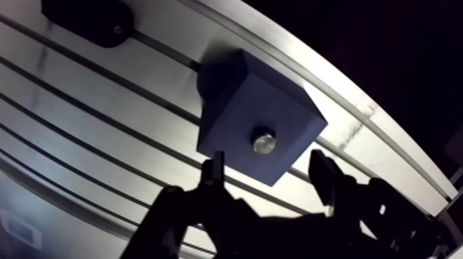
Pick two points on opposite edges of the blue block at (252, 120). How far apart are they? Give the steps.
Real size: about 10.8 cm
Endpoints: (197, 85), (302, 152)
Size in pixels = sqrt((302 - 197)^2 + (152 - 85)^2) = 125 px
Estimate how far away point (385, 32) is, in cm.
21.8
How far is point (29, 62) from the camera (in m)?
0.231
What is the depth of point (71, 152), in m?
0.293
